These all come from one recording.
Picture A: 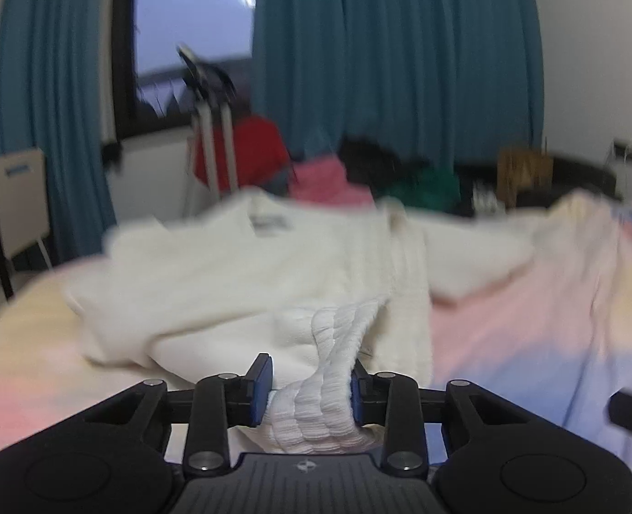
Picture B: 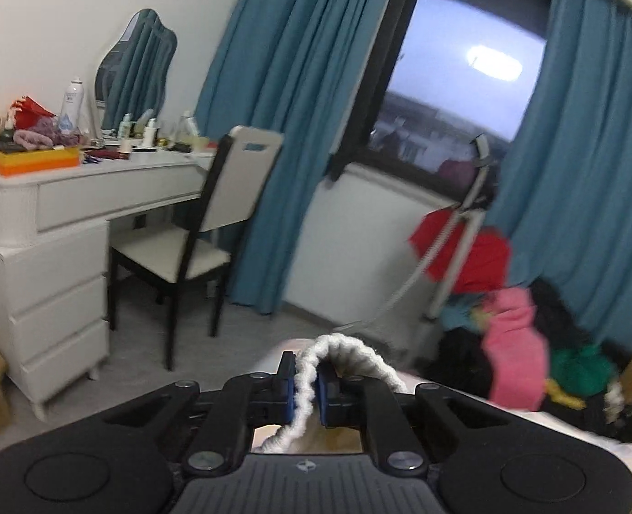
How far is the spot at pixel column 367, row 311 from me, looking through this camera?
The depth of the spot at pixel column 367, row 311 is 5.9ft.
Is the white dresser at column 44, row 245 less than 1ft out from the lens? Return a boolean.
false
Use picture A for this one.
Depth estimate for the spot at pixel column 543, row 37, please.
The estimated depth of the spot at pixel column 543, row 37 from the camera is 4.3ft.
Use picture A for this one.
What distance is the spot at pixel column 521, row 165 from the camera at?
The spot at pixel column 521, row 165 sits 4.6ft from the camera.
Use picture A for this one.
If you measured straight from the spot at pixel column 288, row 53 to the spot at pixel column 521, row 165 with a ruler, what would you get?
The spot at pixel column 288, row 53 and the spot at pixel column 521, row 165 are 4.0ft apart.
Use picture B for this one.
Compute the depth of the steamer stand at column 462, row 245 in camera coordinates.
By my estimate, the steamer stand at column 462, row 245 is 3.6ft from the camera.
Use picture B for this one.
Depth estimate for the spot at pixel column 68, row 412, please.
The distance from the camera to the spot at pixel column 68, row 412 is 3.0ft.
